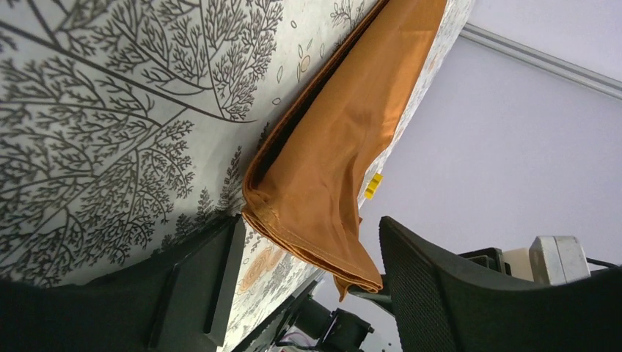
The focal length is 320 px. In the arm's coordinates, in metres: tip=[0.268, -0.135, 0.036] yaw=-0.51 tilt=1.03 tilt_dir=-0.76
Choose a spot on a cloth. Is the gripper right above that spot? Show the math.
Cloth: pixel (301, 209)
Going straight down, the gripper lands at: (295, 211)
Offset right in the image: about 0.004 m
Offset up in the image: about -0.008 m
Image right, in the arm's axes = (cos(yaw), sin(yaw)) = (cos(-0.51), sin(-0.51)) = (0.873, -0.488)
Image up, in the arm's axes = (-sin(yaw), cos(yaw)) = (0.488, 0.873)
Move = offset right * image right + offset up * image up = 0.004 * (0.873, -0.488) + (-0.008) * (0.488, 0.873) = (0.000, -0.009) m
New position = tip + move = (0.268, -0.135) + (0.000, -0.009) = (0.268, -0.144) m
Length of the move = sqrt(0.000^2 + (-0.009)^2) = 0.009 m
Lined up (within 0.02 m)? 0.009 < 0.02, so yes
